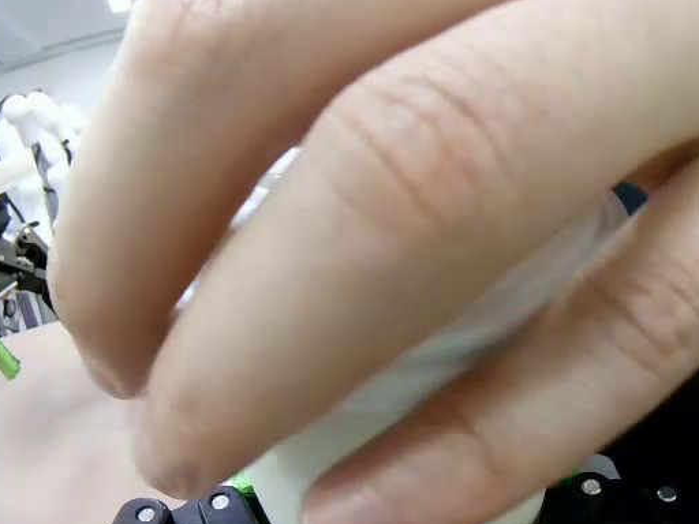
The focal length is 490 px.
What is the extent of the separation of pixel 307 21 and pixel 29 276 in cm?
46.9

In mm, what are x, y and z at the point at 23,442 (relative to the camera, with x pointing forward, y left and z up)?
(406, 335, -177)

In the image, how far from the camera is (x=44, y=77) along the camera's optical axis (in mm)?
5182

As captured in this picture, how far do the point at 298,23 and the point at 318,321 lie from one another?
0.033 meters

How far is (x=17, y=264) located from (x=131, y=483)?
22.7cm

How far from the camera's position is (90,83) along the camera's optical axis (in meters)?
5.426

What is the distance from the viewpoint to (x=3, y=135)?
1.642 m

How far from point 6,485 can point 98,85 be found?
6.354 metres

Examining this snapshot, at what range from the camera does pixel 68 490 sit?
33.6 cm

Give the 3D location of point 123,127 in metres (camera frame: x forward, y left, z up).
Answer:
(0.054, 0.027, 0.016)

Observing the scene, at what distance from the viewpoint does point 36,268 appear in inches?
16.45

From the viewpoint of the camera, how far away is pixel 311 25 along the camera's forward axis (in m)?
0.051

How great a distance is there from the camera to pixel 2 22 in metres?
3.358

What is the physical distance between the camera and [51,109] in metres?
1.882

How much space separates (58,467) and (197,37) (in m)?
0.449

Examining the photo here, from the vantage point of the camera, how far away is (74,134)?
2.128 metres

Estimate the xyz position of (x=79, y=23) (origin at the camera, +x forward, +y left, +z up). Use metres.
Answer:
(4.406, 2.934, 2.606)

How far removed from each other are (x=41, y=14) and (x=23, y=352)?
4561 millimetres
